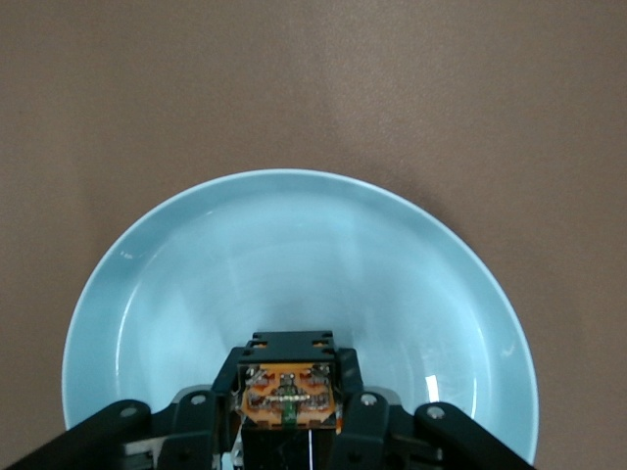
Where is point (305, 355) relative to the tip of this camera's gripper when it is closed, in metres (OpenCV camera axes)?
(0.006, -0.020, -0.028)

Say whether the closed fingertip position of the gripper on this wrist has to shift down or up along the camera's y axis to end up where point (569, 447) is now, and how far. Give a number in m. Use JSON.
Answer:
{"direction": "down", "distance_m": 0.026}

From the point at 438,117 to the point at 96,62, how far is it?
14.5cm

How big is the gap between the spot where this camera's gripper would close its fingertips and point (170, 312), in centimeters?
6.1

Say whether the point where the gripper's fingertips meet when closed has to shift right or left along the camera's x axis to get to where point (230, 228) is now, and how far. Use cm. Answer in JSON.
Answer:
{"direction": "left", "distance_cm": 2.6}

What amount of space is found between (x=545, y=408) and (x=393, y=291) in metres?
0.081

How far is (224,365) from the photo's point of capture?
14.3 centimetres

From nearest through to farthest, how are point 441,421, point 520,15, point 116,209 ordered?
point 441,421 < point 520,15 < point 116,209

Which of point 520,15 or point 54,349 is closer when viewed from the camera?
point 520,15

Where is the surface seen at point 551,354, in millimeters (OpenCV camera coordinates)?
(97, 48, 155)

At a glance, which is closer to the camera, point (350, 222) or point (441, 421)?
point (441, 421)

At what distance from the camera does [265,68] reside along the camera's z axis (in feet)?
0.506

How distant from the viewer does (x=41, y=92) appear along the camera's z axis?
163 millimetres

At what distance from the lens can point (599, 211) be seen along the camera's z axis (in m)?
0.148

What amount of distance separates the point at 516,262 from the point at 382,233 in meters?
0.056

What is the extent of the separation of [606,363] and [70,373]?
22.1cm

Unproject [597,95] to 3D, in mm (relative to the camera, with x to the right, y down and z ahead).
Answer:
(107, -55, 144)

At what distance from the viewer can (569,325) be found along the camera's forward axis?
0.503ft

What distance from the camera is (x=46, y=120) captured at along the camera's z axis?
164 millimetres

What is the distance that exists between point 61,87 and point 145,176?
0.053 meters

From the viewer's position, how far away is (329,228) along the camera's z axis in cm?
15.6

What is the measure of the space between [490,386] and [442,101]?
0.379ft

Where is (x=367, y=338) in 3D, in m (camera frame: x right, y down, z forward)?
(0.022, 0.042, 0.160)

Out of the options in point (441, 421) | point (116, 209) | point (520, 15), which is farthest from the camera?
point (116, 209)

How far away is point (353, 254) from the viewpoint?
0.156 m

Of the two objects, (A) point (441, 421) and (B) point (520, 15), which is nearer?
(A) point (441, 421)

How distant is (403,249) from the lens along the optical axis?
6.00 inches
